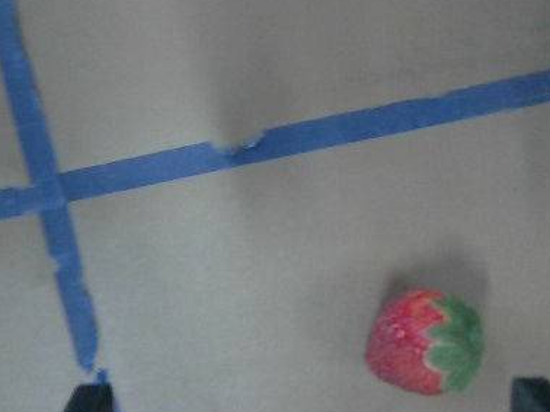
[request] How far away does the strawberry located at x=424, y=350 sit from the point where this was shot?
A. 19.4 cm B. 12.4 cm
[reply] A
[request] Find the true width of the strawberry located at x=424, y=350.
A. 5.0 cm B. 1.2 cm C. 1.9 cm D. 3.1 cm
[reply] D
